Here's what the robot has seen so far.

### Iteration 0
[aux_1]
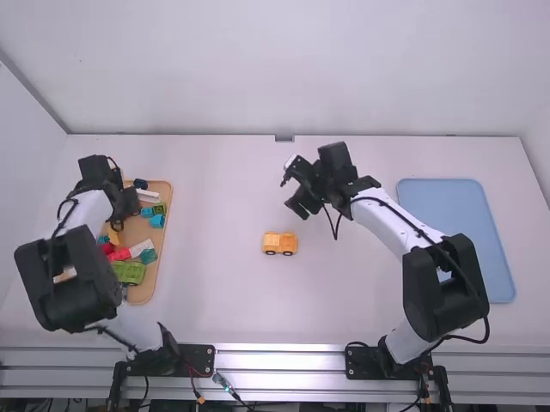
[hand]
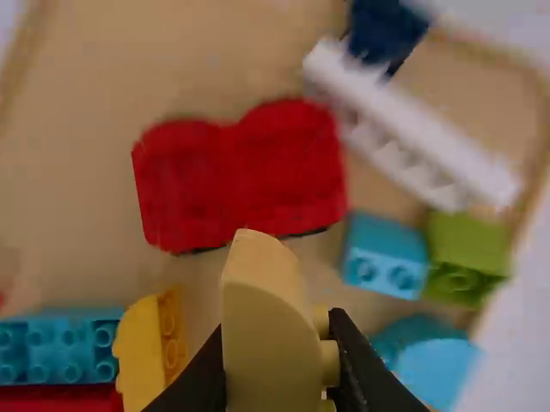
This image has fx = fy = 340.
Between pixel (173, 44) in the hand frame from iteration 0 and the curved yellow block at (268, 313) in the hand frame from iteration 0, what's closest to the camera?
the curved yellow block at (268, 313) in the hand frame from iteration 0
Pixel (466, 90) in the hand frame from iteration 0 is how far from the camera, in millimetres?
approx. 164 mm

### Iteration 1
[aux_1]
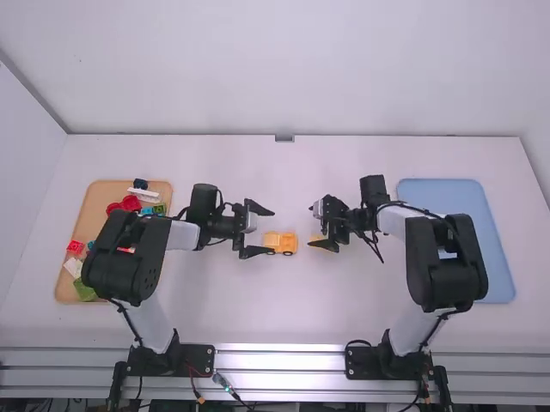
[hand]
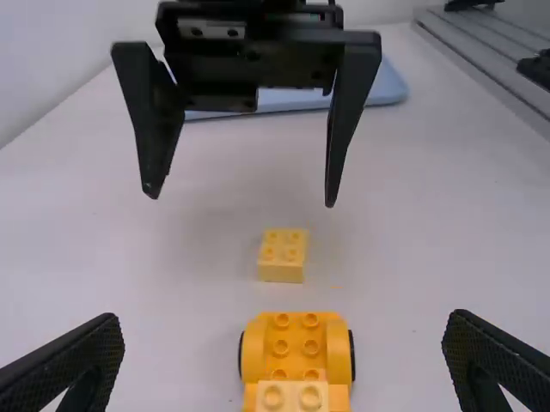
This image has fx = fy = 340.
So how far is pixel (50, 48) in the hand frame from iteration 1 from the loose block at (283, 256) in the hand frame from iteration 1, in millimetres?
approx. 625 mm
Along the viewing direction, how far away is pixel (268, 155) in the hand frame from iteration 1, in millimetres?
approx. 375 mm
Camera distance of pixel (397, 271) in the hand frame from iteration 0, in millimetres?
approx. 142 mm
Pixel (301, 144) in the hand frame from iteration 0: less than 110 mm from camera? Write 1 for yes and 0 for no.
0
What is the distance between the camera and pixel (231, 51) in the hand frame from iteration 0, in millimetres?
approx. 173 mm
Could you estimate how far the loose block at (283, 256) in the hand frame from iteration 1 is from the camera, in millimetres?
approx. 233 mm
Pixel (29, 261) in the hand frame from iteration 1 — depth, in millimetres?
approx. 278 mm
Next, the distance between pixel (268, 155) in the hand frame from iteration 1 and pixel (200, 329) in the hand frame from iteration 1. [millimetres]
approx. 213 mm
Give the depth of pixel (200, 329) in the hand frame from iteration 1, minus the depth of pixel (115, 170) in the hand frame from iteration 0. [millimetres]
37 mm
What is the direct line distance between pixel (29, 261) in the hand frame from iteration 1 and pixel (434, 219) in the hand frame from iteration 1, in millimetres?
approx. 339 mm
